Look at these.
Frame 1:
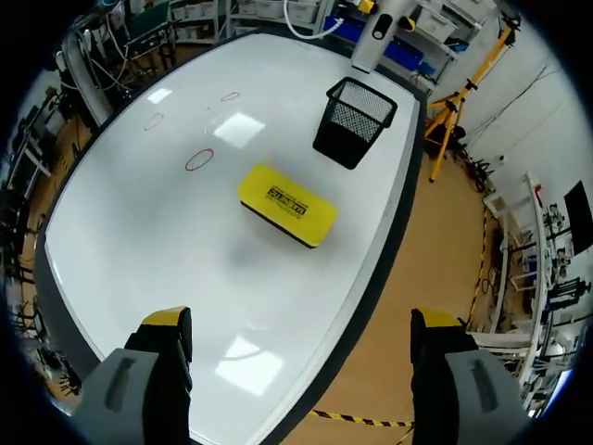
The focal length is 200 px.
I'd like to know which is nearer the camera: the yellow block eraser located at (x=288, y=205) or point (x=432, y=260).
the yellow block eraser located at (x=288, y=205)
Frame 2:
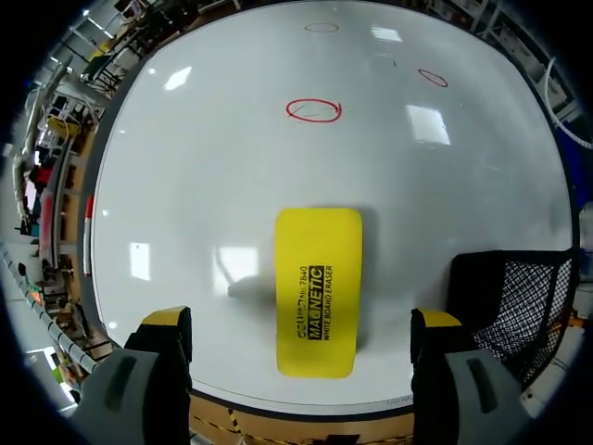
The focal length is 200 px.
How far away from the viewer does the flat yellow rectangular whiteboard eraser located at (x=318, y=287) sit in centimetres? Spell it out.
ten centimetres
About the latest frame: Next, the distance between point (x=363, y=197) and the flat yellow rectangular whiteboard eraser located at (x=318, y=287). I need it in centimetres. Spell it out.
seven centimetres
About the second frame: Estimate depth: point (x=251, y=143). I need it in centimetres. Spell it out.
fifteen centimetres
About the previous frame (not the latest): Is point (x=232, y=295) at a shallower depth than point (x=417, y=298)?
yep
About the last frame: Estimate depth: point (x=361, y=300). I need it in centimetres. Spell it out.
thirteen centimetres
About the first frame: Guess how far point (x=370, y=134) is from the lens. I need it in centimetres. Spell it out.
twenty centimetres
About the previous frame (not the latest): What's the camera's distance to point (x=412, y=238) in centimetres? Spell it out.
one hundred seventeen centimetres
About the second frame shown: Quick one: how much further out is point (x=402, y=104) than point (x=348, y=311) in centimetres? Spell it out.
three centimetres
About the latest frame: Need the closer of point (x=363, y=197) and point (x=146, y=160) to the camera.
point (x=363, y=197)
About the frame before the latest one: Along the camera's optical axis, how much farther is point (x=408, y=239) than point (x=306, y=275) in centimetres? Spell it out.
ninety-four centimetres
